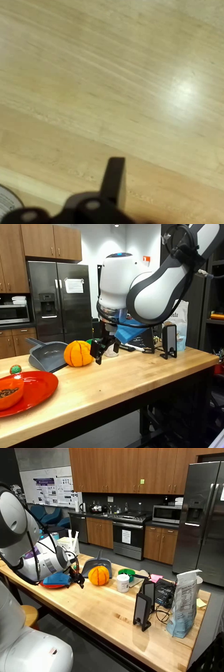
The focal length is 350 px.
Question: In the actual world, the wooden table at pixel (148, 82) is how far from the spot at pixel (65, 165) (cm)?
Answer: 13

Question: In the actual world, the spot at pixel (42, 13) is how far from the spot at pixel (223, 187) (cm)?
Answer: 20

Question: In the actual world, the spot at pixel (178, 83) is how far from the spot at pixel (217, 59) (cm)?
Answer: 3

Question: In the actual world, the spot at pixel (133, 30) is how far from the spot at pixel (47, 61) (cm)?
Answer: 7

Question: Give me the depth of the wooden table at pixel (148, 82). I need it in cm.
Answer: 25

